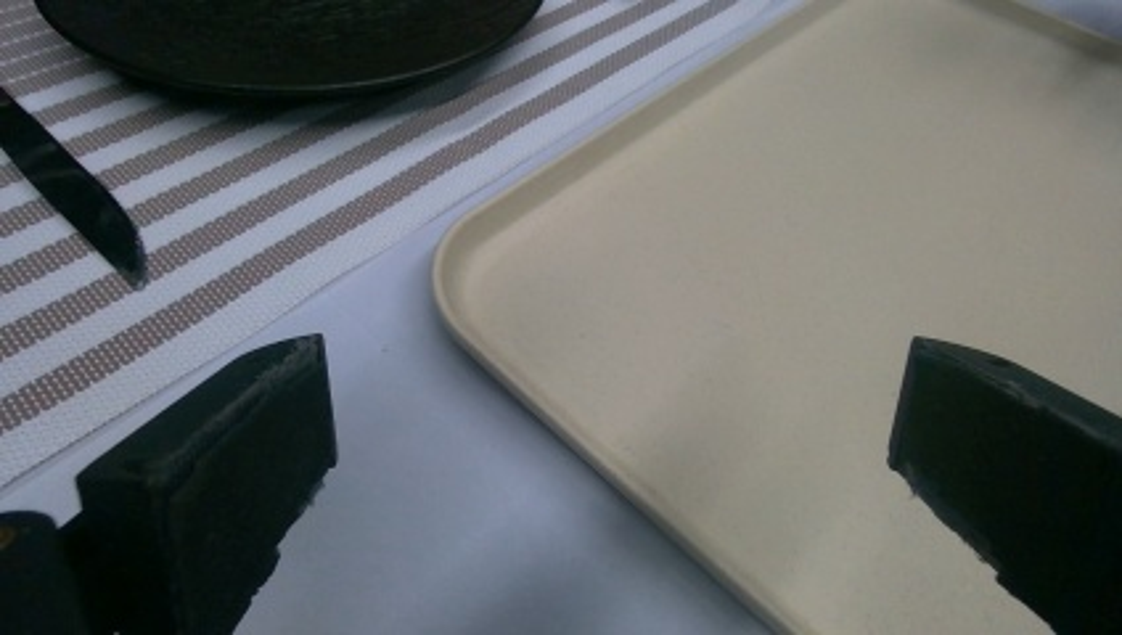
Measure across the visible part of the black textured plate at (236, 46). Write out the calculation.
True span ≈ 14.1 cm
Opposite edges: (83, 47), (493, 47)
Span in the image = 493 - 83 = 410 px
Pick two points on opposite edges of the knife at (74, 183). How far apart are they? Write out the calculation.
True span ≈ 1.4 cm
Opposite edges: (54, 204), (86, 172)
Span in the image = sqrt((86 - 54)^2 + (204 - 172)^2) = 45 px
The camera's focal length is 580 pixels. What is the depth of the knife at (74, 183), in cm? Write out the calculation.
Depth = focal length * true span / span in the image = 580 * 1.4 / 45 = 18.0 cm
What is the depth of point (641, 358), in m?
0.175
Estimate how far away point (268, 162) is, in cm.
20.8
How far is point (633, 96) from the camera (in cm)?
25.7
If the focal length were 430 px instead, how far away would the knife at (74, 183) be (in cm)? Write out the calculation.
Depth = focal length * true span / span in the image = 430 * 1.4 / 45 = 13.4 cm
